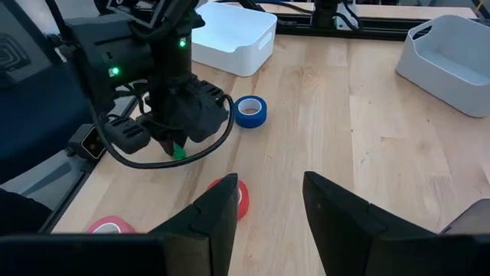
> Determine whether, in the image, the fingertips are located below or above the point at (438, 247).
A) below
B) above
B) above
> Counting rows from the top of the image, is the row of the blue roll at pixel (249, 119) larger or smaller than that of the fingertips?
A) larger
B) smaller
B) smaller
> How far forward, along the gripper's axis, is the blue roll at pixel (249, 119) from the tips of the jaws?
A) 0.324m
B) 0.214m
A) 0.324m
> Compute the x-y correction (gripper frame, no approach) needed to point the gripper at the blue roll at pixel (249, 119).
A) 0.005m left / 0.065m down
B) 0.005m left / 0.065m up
A) 0.005m left / 0.065m down
